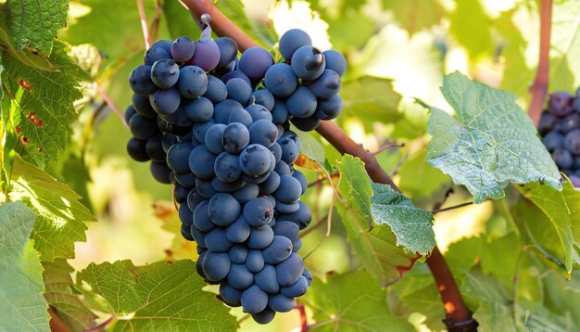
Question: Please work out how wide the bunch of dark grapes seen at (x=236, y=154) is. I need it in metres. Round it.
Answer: My estimate is 0.10 m.

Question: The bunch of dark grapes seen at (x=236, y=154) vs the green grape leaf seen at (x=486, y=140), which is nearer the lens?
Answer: The bunch of dark grapes, I think.

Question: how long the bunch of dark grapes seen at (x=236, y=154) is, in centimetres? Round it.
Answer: Probably 15 cm.

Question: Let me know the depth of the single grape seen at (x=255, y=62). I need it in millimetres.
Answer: About 542 mm.

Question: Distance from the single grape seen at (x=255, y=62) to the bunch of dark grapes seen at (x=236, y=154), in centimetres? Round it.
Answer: Straight line: 6 cm.

